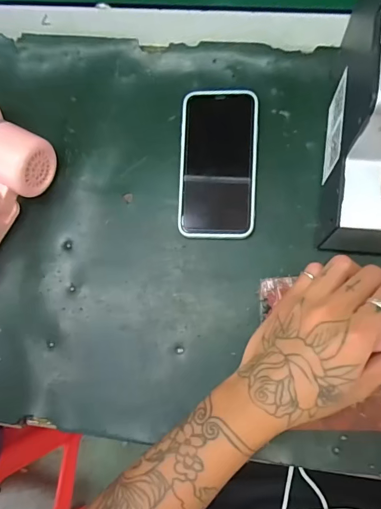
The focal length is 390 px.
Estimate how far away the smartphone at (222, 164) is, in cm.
38.6
